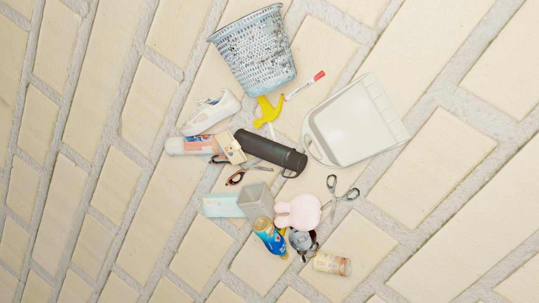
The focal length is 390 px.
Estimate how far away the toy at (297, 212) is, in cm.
123.3
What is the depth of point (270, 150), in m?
1.152
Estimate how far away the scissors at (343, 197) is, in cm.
120.7
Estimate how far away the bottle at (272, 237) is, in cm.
127.1
